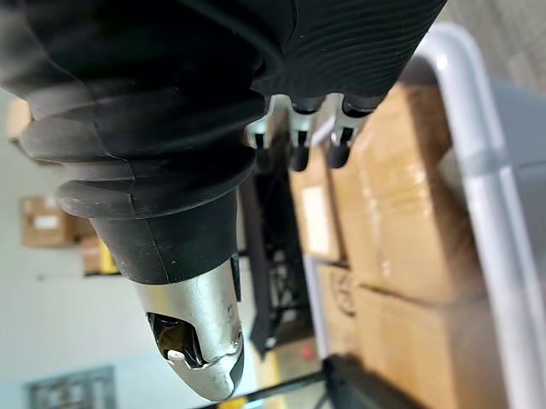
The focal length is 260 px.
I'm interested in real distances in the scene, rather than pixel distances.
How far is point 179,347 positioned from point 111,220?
0.155ft

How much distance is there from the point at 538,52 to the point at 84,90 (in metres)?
0.832

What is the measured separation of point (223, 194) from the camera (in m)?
0.070

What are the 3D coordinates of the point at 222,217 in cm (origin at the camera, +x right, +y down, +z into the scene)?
(-1.3, 0.1, 7.6)

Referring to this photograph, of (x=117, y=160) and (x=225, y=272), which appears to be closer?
(x=117, y=160)

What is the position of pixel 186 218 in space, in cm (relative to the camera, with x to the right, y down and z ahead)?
(-2.1, 0.1, 6.8)

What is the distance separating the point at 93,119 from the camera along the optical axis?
50 millimetres

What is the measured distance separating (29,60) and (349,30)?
0.225ft

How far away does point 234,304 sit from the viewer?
0.094 meters

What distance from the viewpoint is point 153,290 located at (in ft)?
0.253

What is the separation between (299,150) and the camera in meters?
0.182

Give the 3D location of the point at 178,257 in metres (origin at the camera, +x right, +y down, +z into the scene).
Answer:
(-0.025, 0.012, 0.073)

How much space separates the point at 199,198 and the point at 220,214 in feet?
0.045

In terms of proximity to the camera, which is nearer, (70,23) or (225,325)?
(70,23)

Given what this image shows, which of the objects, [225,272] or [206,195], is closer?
[206,195]

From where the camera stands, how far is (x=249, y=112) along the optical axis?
6.4 centimetres

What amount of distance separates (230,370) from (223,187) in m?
0.069

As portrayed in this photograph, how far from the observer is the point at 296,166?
19.8 centimetres

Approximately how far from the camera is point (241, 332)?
0.328ft

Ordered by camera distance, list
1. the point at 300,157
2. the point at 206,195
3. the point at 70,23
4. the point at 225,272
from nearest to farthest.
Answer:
the point at 70,23 < the point at 206,195 < the point at 225,272 < the point at 300,157

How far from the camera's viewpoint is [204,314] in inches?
3.27

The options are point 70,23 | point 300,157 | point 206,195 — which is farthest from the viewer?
point 300,157

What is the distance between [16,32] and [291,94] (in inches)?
2.91
